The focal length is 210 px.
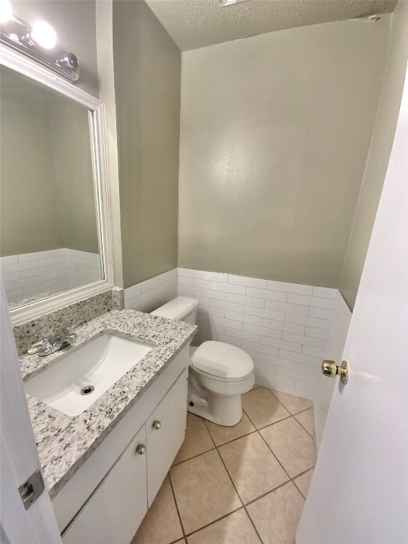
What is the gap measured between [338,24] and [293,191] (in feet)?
2.85

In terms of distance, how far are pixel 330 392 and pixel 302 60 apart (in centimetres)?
194

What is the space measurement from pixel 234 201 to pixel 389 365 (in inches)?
53.3

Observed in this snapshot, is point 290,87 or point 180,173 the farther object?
point 180,173

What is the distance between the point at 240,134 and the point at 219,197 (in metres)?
0.42

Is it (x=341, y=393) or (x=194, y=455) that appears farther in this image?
(x=194, y=455)

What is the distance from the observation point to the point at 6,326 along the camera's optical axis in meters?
0.25

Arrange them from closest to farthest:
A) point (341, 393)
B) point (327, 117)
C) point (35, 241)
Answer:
point (341, 393)
point (35, 241)
point (327, 117)

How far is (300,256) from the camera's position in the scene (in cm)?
149

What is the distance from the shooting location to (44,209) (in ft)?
3.48

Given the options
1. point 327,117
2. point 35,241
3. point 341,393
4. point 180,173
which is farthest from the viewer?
point 180,173

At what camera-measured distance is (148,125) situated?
127cm

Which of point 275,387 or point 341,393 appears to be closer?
point 341,393

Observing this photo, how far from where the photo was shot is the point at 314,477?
773 millimetres

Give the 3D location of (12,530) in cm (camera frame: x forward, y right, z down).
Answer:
(27, -24, 33)

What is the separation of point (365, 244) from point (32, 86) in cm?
163

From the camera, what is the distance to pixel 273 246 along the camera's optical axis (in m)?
1.54

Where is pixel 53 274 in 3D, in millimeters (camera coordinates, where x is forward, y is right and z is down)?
(1058, -742, 12)

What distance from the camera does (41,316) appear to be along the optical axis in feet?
2.98

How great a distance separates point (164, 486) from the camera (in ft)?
3.69

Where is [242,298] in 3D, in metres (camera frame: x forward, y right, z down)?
(1.69, 0.31, 0.21)

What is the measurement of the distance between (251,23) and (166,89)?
590mm

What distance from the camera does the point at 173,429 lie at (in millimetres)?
1055
